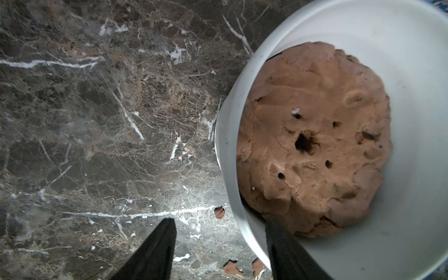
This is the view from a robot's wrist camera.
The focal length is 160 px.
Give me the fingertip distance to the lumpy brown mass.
About 0.114m
